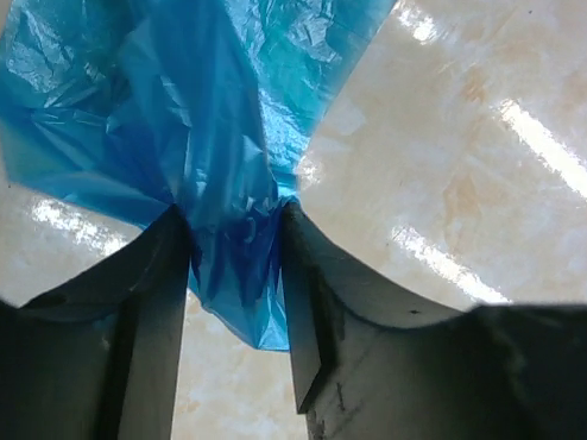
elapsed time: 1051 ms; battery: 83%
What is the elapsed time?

The elapsed time is 1051 ms.

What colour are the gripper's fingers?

Black or dark grey

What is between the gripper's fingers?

A blue plastic bag is between the gripper's fingers.

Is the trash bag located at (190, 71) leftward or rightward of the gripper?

Left

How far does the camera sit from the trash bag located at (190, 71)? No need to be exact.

13 cm

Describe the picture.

A dark two-fingered gripper holds a crumpled, thin blue plastic bag above a shiny beige marbled surface with bright light reflections.

